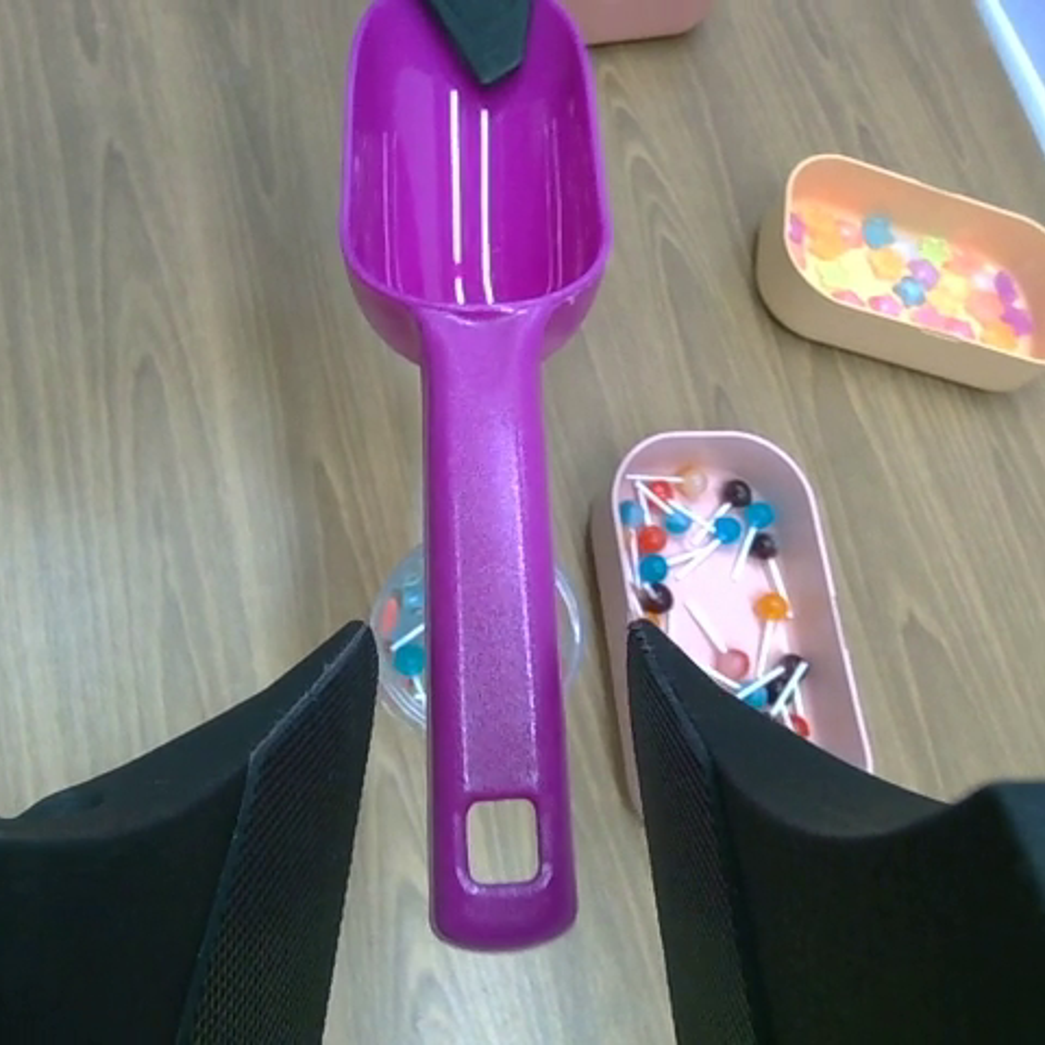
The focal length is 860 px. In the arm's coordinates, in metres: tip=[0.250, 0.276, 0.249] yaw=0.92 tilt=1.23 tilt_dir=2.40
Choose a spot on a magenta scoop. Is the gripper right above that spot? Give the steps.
Magenta scoop: pixel (475, 205)
Where the gripper would land: (498, 640)
Offset right in the picture ≈ -0.001 m
Offset up in the picture ≈ 0.116 m
Picture right, in the arm's axes = (cos(yaw), sin(yaw)) = (cos(0.92), sin(0.92)) = (0.606, 0.796)
Picture up, in the arm's axes = (-sin(yaw), cos(yaw)) = (-0.796, 0.606)
Move = offset right × picture right + offset up × picture up = -0.001 × (0.606, 0.796) + 0.116 × (-0.796, 0.606) = (-0.093, 0.069) m
Goal = tip + move = (0.250, 0.276) + (-0.093, 0.069) = (0.157, 0.345) m
Distance to move = √((-0.093)² + 0.069²) = 0.116 m
Lined up (within 0.02 m)? 0.116 ≥ 0.02, so no
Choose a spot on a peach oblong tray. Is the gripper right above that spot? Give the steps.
Peach oblong tray: pixel (728, 586)
Where the gripper would land: (498, 640)
Offset right in the picture ≈ 0.162 m
Offset up in the picture ≈ 0.082 m
Picture right, in the arm's axes = (cos(yaw), sin(yaw)) = (cos(0.92), sin(0.92)) = (0.606, 0.796)
Picture up, in the arm's axes = (-sin(yaw), cos(yaw)) = (-0.796, 0.606)
Move = offset right × picture right + offset up × picture up = 0.162 × (0.606, 0.796) + 0.082 × (-0.796, 0.606) = (0.033, 0.179) m
Goal = tip + move = (0.250, 0.276) + (0.033, 0.179) = (0.283, 0.455) m
Distance to move = √(0.033² + 0.179²) = 0.182 m
Lined up (within 0.02 m)? 0.182 ≥ 0.02, so no
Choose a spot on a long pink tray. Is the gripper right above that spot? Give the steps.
Long pink tray: pixel (741, 456)
Where the gripper would land: (498, 640)
Offset right in the picture ≈ 0.163 m
Offset up in the picture ≈ 0.141 m
Picture right, in the arm's axes = (cos(yaw), sin(yaw)) = (cos(0.92), sin(0.92)) = (0.606, 0.796)
Picture up, in the arm's axes = (-sin(yaw), cos(yaw)) = (-0.796, 0.606)
Move = offset right × picture right + offset up × picture up = 0.163 × (0.606, 0.796) + 0.141 × (-0.796, 0.606) = (-0.013, 0.215) m
Goal = tip + move = (0.250, 0.276) + (-0.013, 0.215) = (0.237, 0.491) m
Distance to move = √((-0.013)² + 0.215²) = 0.215 m
Lined up (within 0.02 m)? 0.215 ≥ 0.02, so no
